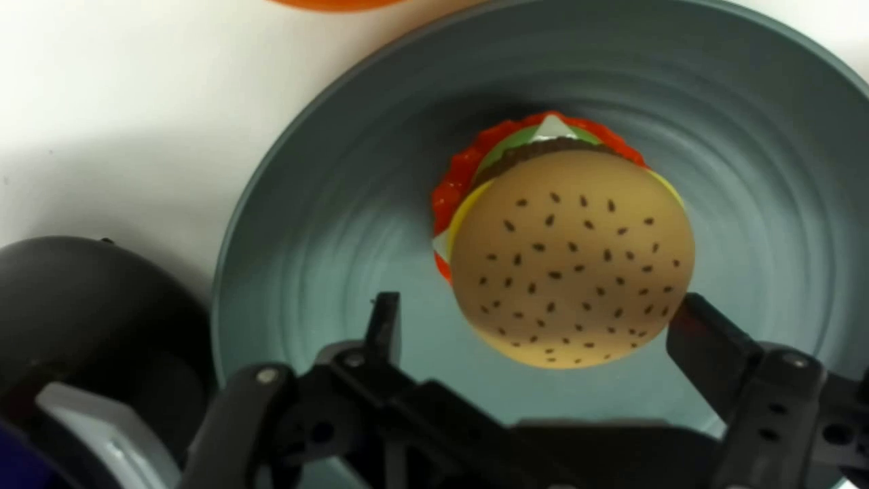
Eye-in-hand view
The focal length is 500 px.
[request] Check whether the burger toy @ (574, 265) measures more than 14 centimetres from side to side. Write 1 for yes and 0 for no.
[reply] 0
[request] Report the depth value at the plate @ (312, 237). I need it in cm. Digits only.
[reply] 18.5
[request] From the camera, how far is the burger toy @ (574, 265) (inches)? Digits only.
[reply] 4.9
